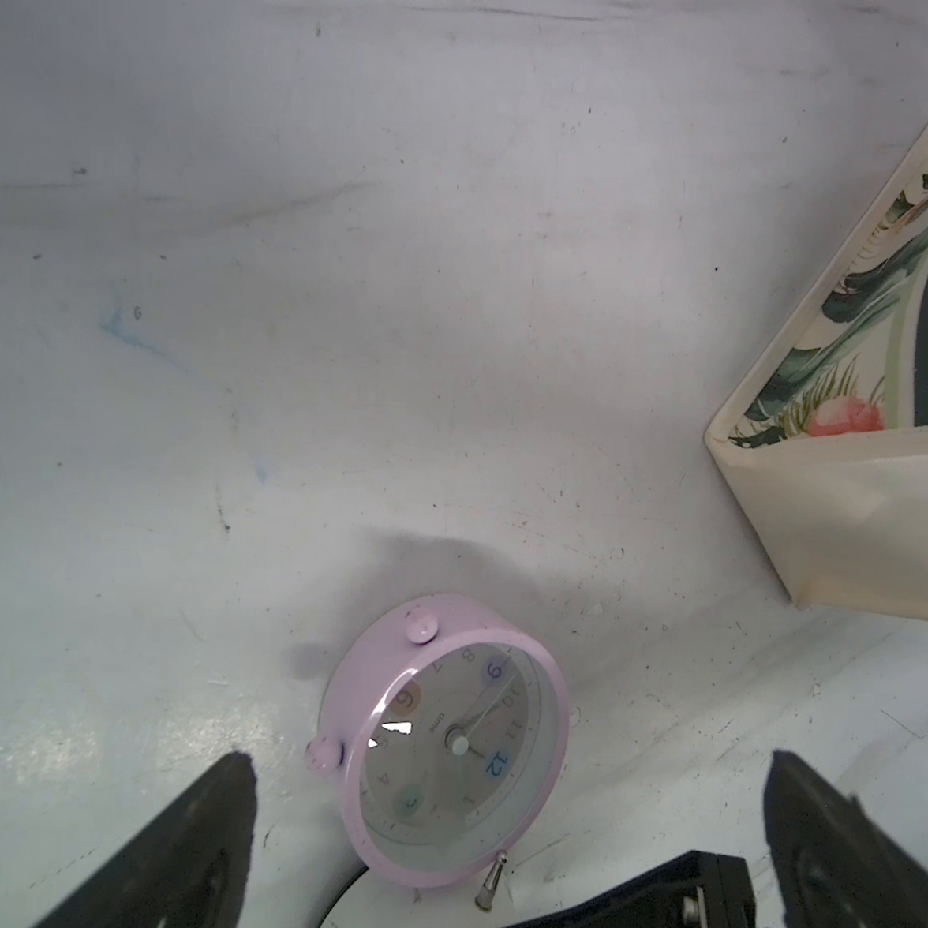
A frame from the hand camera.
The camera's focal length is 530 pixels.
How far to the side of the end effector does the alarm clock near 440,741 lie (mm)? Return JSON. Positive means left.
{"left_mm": 19}
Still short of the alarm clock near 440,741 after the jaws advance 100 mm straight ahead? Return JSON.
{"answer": false}
